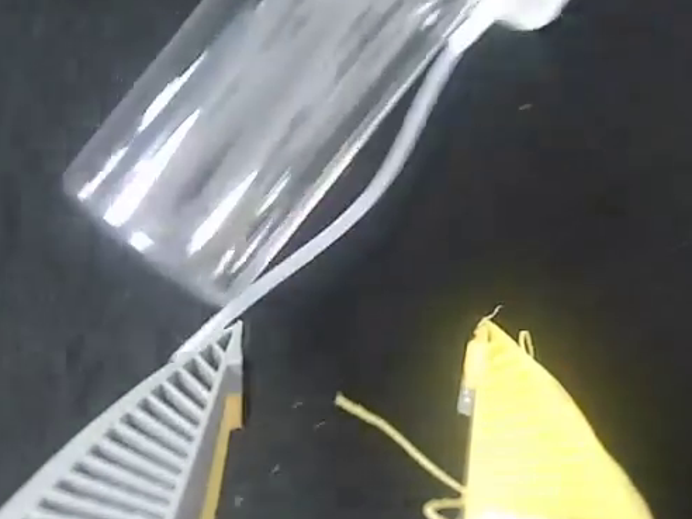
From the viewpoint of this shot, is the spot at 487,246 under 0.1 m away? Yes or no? no
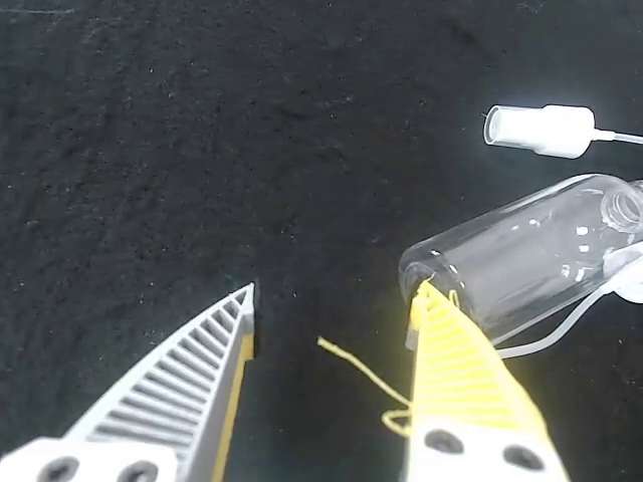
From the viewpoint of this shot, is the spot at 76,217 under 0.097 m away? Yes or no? no
